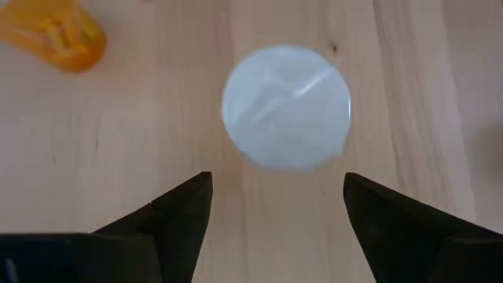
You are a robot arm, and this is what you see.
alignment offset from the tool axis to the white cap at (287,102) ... right 0.1 centimeters / up 3.9 centimeters
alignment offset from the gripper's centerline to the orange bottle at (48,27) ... left 11.3 centimeters / up 6.7 centimeters
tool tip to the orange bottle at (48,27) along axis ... 4.2 centimeters
